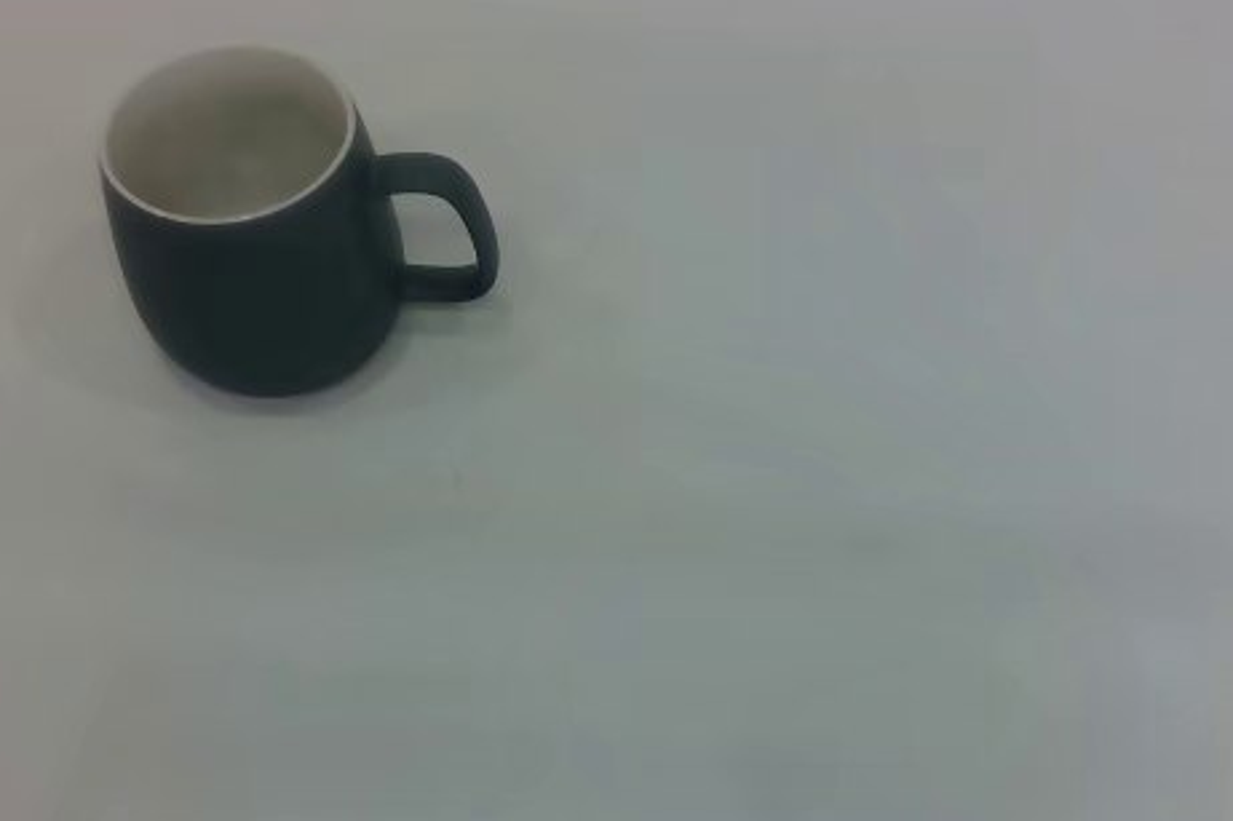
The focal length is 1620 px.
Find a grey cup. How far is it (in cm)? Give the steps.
Pixel: (263, 231)
Opposite edges: (131, 297), (373, 149)
Apparent span = √((373 − 131)² + (297 − 149)²) = 284 px
True span ≈ 9.4 cm
Depth = focal length × true span ÷ apparent span = 1620 × 9.4 ÷ 284 = 53.6 cm
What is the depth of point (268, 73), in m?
0.537
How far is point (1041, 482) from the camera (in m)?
0.551
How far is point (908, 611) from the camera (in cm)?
52.7
